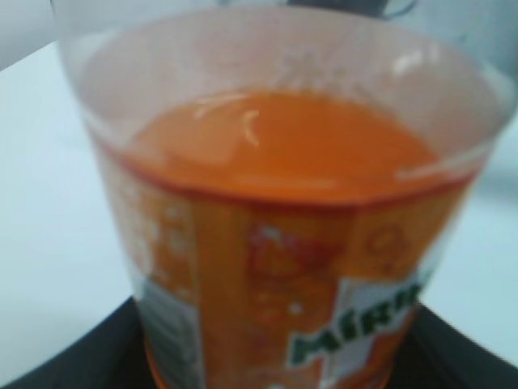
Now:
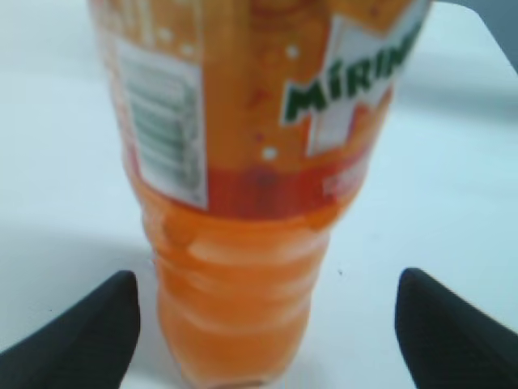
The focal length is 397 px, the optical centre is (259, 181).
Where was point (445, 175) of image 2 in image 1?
[508, 286]
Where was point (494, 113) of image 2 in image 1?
out of view
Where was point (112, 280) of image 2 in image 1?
on the gripper
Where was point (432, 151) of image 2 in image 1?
[493, 256]
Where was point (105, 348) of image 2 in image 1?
on the gripper
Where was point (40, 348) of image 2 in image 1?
on the gripper
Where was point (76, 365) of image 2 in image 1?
on the gripper
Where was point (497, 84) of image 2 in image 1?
out of view
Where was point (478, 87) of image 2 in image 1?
out of view
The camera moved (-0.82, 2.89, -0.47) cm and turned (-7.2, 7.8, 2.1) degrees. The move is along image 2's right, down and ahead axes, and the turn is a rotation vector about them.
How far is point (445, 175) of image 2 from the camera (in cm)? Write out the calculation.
Same point in image 1: (508, 286)
Lens distortion: small
With the camera's turn undone = (508, 286) rotated by (7.2, -7.8, -2.1) degrees = (436, 221)
Parallax in y = 221 - 175 = 46 px
Pixels from centre = 221 - 181 = 40 px
Depth = (focal length * move down - pixels from centre * move ahead) / parallax = (397 * 2.89 - 40 * (-0.47)) / 46 = (1147.33 - (-18.8)) / 46 = 1166.13 / 46 = 25.4 cm
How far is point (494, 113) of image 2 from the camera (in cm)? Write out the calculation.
Same point in image 1: out of view, so can't triangulate
Depth: about 32.7 cm
